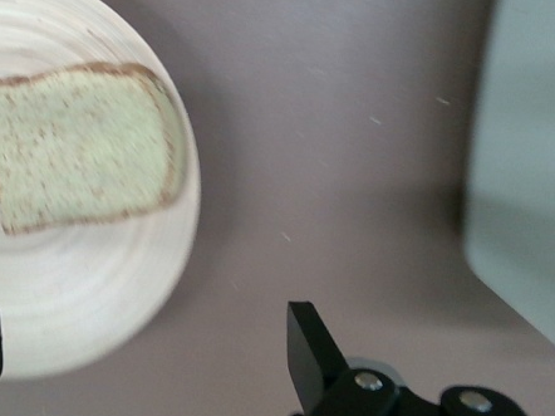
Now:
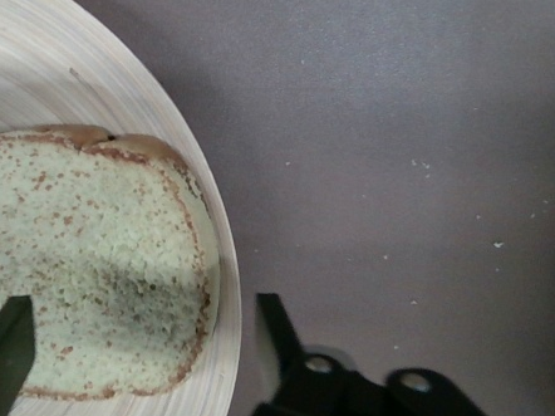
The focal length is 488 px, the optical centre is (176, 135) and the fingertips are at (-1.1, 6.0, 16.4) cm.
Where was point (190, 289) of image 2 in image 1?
[162, 143]
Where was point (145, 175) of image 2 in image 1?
[131, 82]
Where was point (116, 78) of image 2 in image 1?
[113, 32]
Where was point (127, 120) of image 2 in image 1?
[122, 55]
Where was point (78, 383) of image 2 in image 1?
[108, 211]
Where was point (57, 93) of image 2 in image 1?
[81, 45]
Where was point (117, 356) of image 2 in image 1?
[128, 191]
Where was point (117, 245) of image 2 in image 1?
[121, 125]
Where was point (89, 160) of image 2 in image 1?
[101, 77]
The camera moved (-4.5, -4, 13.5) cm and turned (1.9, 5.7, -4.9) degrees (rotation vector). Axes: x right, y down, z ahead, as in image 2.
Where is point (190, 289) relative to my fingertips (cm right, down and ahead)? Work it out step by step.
Same point in image 1: (162, 143)
Lens distortion: small
Corrected for the turn = (162, 143) rotated by (-1.9, -5.7, 4.9) degrees = (112, 156)
Parallax in y = 156 - 289 = -133 px
Pixels from centre = 156 - 135 = 21 px
Depth = (focal length * move down - pixels from centre * move ahead) / parallax = (488 * (-4) - 21 * 13.5) / (-133) = (-1952 - 283.5) / (-133) = -2235.5 / (-133) = 16.8 cm
Right of the camera = (x - centre x) * depth / focal length = (190 - 176) * 16.8 / 488 = 0.5 cm
Down from the camera = (y - centre y) * depth / focal length = (289 - 135) * 16.8 / 488 = 5.3 cm
From the fingertips = (right, down, depth) - fingertips = (0.5, 5.3, 16.8) - (-1.1, 6.0, 16.4) = (1.6, -0.7, 0.4) cm
Between the fingers? yes
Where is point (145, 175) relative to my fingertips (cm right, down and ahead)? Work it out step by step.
Same point in image 1: (131, 82)
Lens distortion: small
Corrected for the turn = (131, 82) rotated by (-1.9, -5.7, 4.9) degrees = (86, 92)
Parallax in y = 92 - 175 = -83 px
Pixels from centre = 92 - 135 = -43 px
Depth = (focal length * move down - pixels from centre * move ahead) / parallax = (488 * (-4) - (-43) * 13.5) / (-83) = (-1952 - (-580.5)) / (-83) = -1371.5 / (-83) = 16.5 cm
Right of the camera = (x - centre x) * depth / focal length = (145 - 176) * 16.5 / 488 = -1.0 cm
Down from the camera = (y - centre y) * depth / focal length = (175 - 135) * 16.5 / 488 = 1.4 cm
From the fingertips = (right, down, depth) - fingertips = (-1.0, 1.4, 16.5) - (-1.1, 6.0, 16.4) = (0.1, -4.6, 0.1) cm
Between the fingers? no
